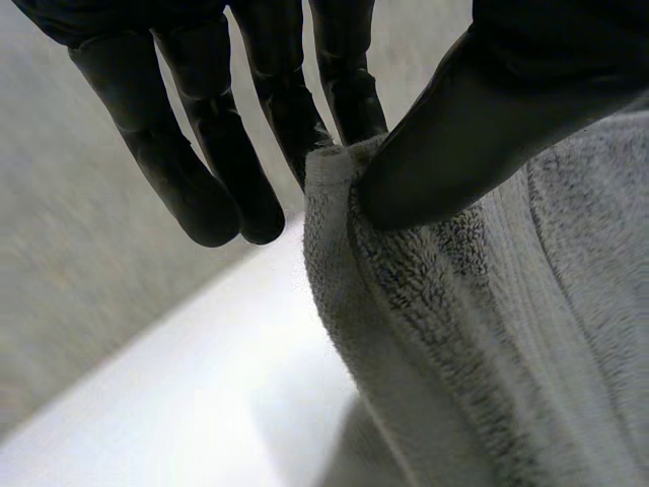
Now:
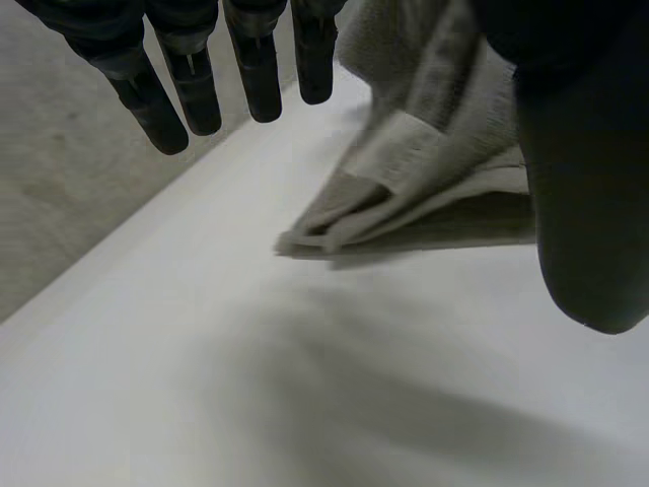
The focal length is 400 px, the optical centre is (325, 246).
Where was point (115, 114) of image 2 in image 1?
[253, 121]
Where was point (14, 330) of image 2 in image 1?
[171, 302]
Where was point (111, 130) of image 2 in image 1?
[249, 136]
